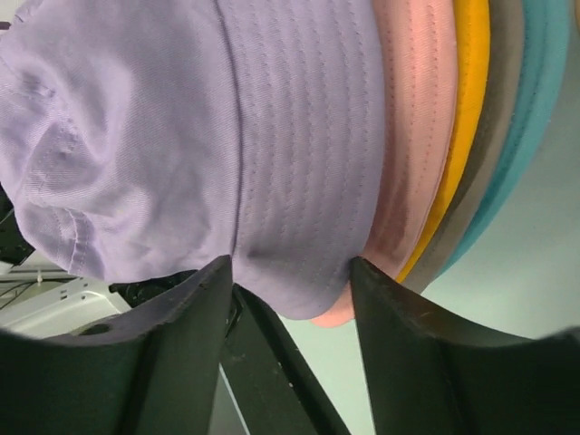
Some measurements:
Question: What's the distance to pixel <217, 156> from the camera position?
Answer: 5.1 inches

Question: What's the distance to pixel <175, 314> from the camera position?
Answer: 3.3 inches

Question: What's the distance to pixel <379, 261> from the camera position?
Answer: 6.0 inches

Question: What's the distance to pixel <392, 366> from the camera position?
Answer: 3.4 inches

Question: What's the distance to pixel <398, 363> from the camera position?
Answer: 3.2 inches

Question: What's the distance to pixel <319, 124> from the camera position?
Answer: 5.0 inches

